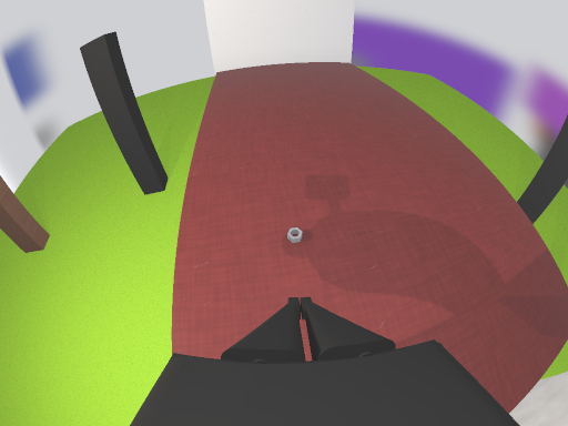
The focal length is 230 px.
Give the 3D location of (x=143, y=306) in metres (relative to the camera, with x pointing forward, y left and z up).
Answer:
(1.024, 0.770, -0.515)

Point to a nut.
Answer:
(294, 232)

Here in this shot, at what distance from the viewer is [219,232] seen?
34.6cm

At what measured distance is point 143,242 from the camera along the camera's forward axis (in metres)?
1.308

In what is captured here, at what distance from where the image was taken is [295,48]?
1005mm

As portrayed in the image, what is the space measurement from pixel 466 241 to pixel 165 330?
1.241 meters

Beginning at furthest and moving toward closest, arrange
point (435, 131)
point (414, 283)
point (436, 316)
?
1. point (435, 131)
2. point (414, 283)
3. point (436, 316)

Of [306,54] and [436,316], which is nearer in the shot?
[436,316]

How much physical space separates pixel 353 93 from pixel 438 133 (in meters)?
0.336

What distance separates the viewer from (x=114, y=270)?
116.7 centimetres

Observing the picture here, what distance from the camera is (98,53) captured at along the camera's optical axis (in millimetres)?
761

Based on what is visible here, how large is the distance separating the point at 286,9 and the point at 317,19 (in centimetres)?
17.2

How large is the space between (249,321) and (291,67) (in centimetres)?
114.7

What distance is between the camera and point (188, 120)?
2.447 metres

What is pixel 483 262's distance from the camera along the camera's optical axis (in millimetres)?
278

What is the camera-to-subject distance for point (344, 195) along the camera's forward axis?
0.387m

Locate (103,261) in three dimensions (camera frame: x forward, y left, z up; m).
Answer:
(1.207, 1.232, -0.330)

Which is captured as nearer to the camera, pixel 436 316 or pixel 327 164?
pixel 436 316
